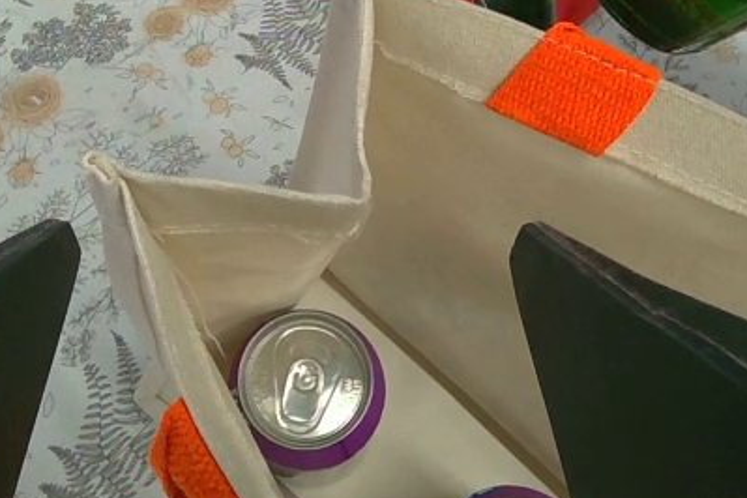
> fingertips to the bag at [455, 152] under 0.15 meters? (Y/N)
Y.
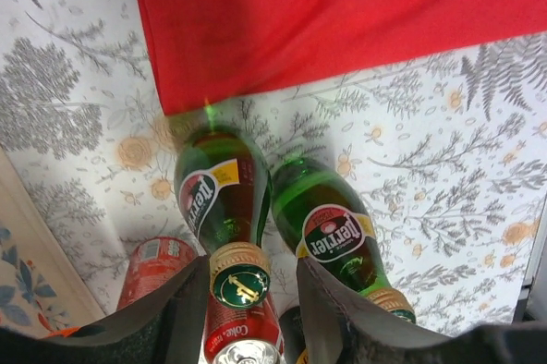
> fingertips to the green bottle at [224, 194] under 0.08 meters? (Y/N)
Y.
